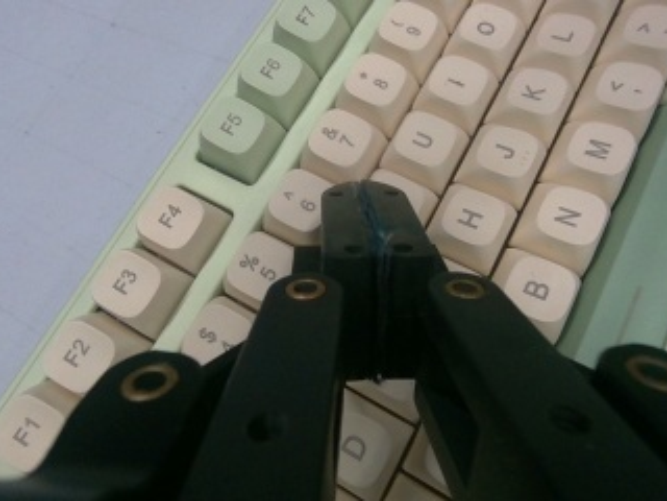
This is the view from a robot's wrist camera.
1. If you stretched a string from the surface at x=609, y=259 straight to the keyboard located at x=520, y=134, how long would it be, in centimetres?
3.5 cm
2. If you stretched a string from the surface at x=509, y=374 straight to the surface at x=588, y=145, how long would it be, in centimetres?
7.5 cm
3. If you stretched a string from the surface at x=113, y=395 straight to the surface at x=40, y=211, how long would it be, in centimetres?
14.2 cm
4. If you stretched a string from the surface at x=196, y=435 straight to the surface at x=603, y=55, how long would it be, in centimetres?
12.9 cm
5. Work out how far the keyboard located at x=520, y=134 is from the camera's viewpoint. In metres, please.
0.109 m
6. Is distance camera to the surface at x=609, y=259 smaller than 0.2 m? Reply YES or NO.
YES
